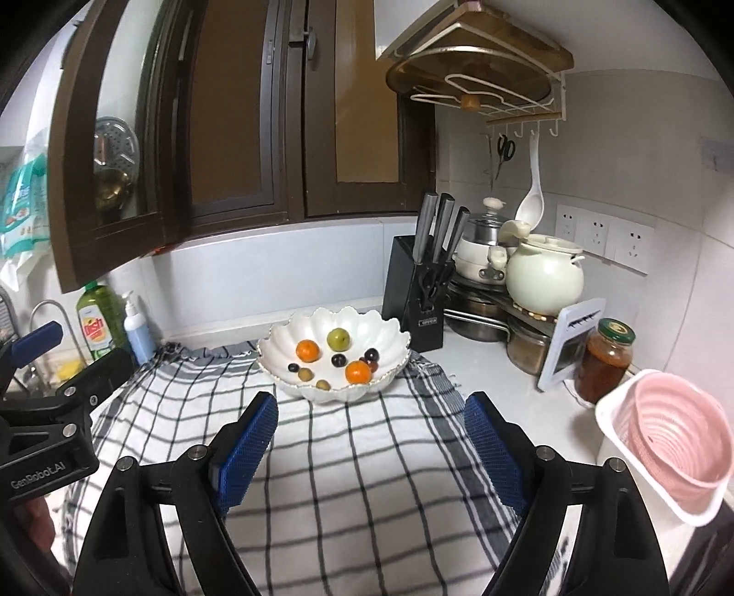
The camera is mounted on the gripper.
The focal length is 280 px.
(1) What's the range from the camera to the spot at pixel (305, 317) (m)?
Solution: Roughly 0.619 m from the viewpoint.
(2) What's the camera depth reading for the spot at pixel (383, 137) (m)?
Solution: Looks like 0.644 m.
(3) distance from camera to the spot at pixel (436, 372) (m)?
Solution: Maybe 0.526 m.
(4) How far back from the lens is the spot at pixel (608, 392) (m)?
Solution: I'd say 0.371 m.
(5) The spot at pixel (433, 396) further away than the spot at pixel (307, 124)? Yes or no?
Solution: No
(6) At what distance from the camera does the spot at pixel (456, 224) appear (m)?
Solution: Maybe 0.458 m.
